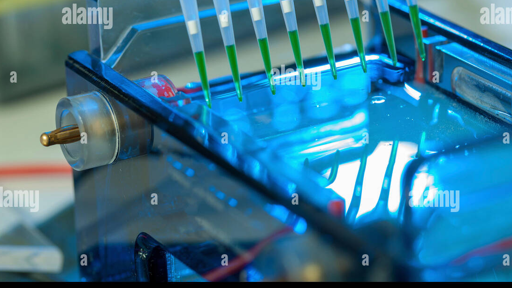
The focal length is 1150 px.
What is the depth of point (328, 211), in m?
0.262
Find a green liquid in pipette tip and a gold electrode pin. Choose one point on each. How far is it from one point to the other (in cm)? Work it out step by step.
Green liquid in pipette tip: at (234, 69), depth ≈ 31.2 cm
Gold electrode pin: at (61, 136), depth ≈ 31.2 cm
Offset in the image plane ≈ 5.0 cm
Depth offset = 31.2 - 31.2 = 0.0 cm
Total distance = sqrt(offset in the image plane^2 + depth offset^2) = sqrt(5.0^2 + 0.0^2) = 5.0 cm
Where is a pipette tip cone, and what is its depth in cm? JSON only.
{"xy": [203, 75], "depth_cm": 31.1}
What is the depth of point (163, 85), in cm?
34.0
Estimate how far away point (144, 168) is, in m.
0.306
